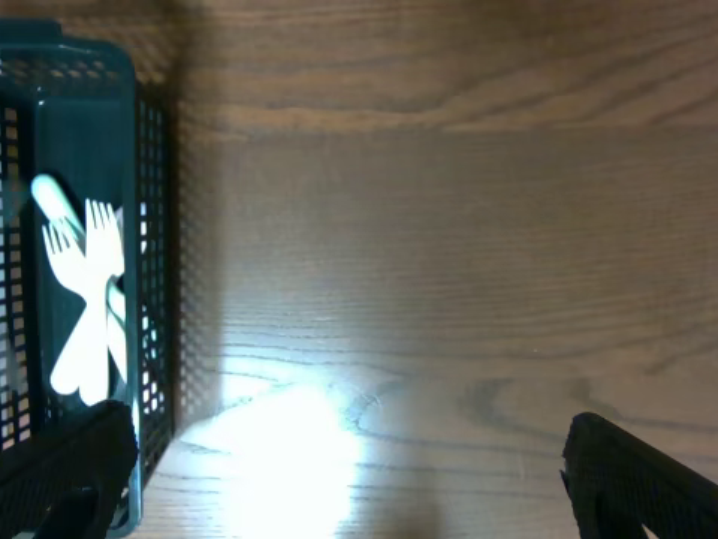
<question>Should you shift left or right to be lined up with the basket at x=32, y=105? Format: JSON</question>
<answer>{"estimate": "left"}</answer>
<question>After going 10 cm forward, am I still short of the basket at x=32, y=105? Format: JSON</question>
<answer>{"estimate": true}</answer>
